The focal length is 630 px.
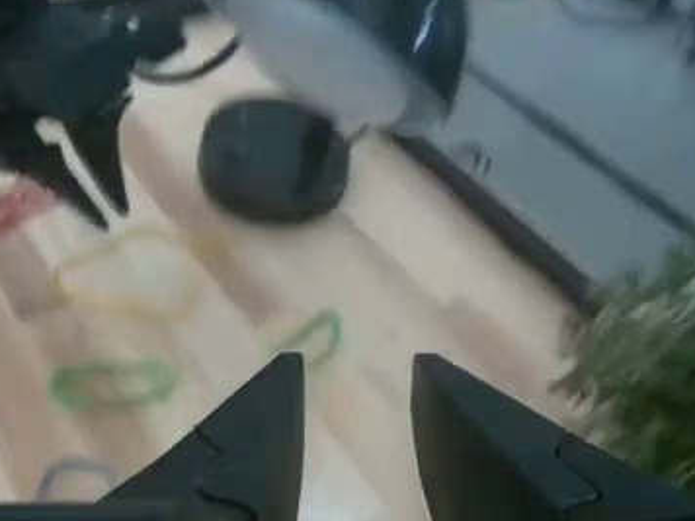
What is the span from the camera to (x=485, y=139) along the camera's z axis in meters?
2.04

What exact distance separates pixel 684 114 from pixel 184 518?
2620 millimetres

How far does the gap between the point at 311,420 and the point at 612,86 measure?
2302 mm

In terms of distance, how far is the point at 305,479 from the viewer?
1.249 feet

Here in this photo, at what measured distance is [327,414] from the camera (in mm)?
411

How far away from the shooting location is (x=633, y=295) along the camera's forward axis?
11.95 inches

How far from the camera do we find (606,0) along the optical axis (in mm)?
2798

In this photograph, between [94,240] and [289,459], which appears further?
[94,240]

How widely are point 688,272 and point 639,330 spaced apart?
0.03m

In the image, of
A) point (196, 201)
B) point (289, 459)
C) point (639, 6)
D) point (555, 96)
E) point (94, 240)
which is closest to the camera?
point (289, 459)

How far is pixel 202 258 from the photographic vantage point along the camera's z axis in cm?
47.5

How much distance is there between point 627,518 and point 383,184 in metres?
0.52

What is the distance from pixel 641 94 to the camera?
2350 millimetres

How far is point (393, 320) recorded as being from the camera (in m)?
0.47

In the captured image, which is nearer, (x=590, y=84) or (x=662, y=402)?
(x=662, y=402)

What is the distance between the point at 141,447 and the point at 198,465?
13.40 inches

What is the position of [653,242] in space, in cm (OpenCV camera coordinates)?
(85.1, -4.9, 183.9)

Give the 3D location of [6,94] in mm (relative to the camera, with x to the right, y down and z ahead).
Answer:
(-178, -87, 318)

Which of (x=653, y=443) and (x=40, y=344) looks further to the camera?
(x=40, y=344)

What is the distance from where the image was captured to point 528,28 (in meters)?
2.56

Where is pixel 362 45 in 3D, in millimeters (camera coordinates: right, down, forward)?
(6, -98, 292)

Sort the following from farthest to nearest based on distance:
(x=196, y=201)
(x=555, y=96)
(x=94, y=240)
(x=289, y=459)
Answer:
(x=555, y=96)
(x=196, y=201)
(x=94, y=240)
(x=289, y=459)

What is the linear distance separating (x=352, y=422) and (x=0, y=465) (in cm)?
21.3
